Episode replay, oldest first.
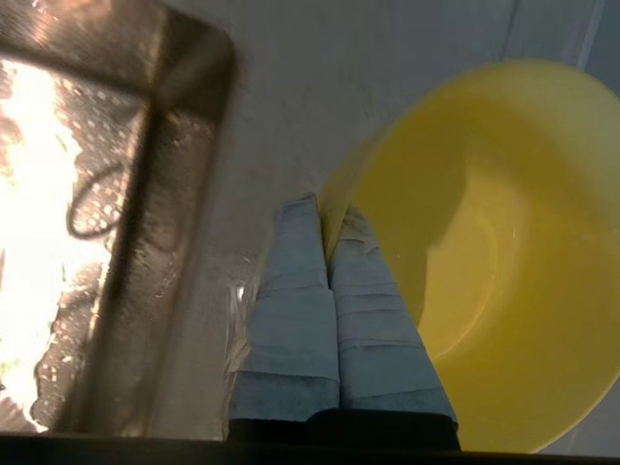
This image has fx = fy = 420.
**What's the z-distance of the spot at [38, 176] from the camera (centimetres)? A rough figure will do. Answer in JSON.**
{"result_cm": 36}

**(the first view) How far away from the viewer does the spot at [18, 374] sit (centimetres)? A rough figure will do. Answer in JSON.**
{"result_cm": 37}

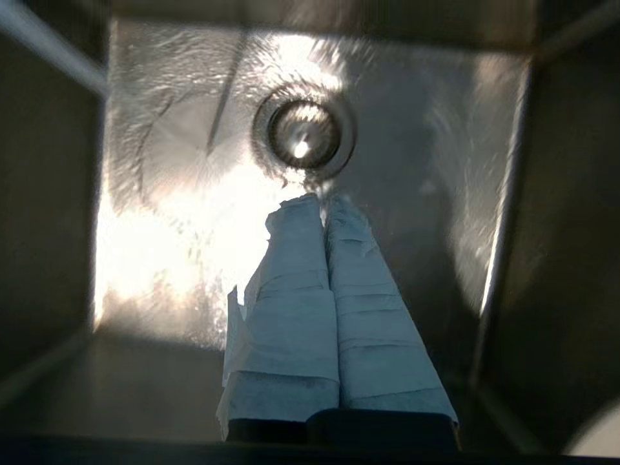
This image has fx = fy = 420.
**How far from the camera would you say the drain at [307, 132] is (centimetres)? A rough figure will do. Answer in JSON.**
{"result_cm": 48}

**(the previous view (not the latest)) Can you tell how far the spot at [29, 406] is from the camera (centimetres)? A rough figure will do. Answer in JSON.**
{"result_cm": 38}

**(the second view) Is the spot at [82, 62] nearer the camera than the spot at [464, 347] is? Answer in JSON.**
{"result": true}

